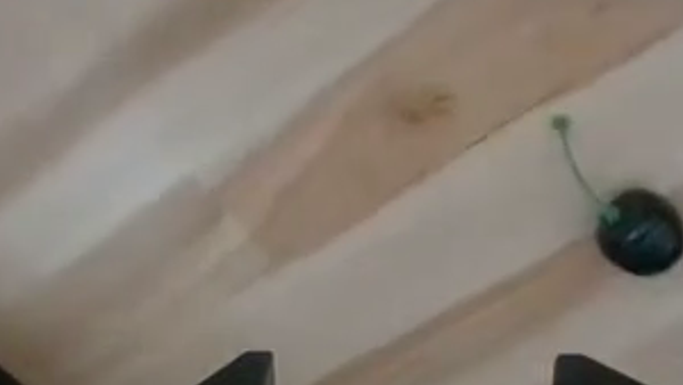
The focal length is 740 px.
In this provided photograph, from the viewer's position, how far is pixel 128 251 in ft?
0.85

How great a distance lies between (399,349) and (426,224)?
0.06m

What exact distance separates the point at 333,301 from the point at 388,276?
0.02 metres

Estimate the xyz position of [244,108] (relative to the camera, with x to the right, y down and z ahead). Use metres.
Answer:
(-0.030, -0.026, 0.234)

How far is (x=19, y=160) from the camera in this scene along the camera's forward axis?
24.2cm

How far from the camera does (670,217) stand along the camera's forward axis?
0.775 ft

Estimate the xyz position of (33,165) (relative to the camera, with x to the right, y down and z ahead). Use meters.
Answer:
(-0.101, -0.009, 0.242)

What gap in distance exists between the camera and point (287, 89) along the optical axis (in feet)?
0.76

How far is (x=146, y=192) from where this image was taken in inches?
9.74

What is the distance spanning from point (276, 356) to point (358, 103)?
0.348ft

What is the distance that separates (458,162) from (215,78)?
0.269 feet

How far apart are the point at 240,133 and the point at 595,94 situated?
0.11 metres

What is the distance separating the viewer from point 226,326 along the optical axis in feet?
0.90

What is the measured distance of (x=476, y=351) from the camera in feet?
0.92

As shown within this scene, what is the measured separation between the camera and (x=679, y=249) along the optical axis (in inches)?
9.51

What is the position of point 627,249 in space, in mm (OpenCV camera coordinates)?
(94, 19, 240)

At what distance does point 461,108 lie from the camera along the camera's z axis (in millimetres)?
234

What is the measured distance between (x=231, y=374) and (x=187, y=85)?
14.9cm
